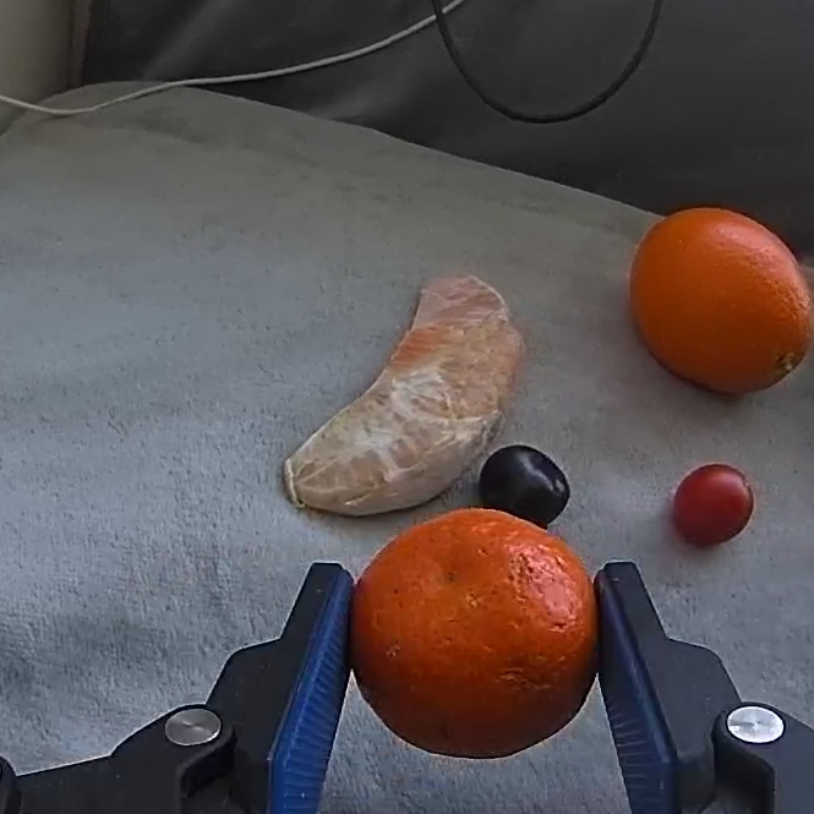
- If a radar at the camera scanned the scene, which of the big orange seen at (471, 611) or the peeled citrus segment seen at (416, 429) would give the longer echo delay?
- the peeled citrus segment
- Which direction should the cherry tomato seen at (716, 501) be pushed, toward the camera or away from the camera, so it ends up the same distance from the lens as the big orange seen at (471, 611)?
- toward the camera
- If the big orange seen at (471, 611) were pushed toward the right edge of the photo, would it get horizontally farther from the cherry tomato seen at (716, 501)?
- no
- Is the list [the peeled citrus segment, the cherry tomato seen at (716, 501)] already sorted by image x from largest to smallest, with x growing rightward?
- no
